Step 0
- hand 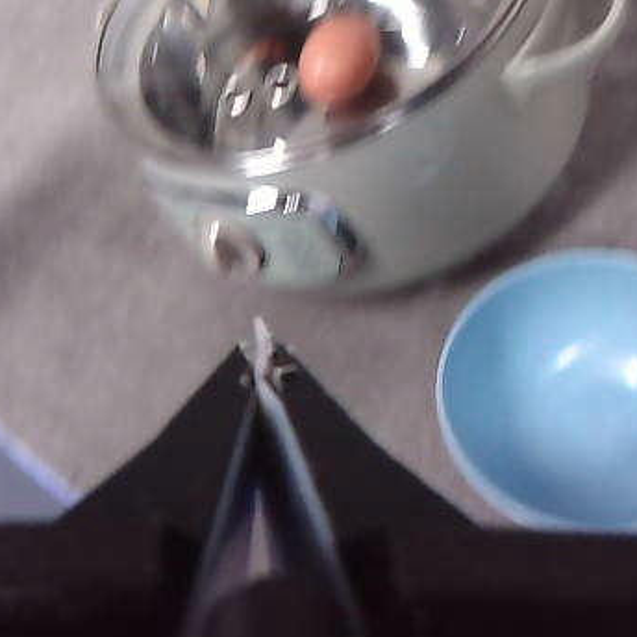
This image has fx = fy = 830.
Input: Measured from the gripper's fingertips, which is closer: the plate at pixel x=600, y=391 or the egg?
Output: The plate.
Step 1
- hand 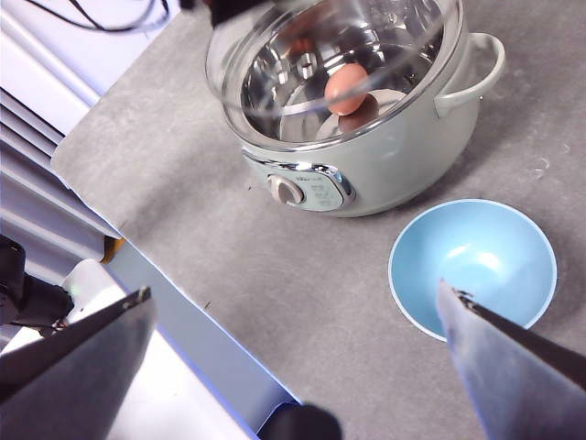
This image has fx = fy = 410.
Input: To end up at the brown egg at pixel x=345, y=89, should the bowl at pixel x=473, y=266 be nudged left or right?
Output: Left.
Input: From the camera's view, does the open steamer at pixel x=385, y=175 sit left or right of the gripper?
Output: Right.
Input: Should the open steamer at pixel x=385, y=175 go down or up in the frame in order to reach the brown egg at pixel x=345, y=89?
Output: Up.
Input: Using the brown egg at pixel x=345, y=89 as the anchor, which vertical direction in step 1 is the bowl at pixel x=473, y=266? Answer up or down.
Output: Down.
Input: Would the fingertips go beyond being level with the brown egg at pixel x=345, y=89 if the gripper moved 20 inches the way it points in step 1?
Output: Yes.
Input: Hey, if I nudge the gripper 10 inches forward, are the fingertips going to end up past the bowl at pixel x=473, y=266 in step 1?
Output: Yes.
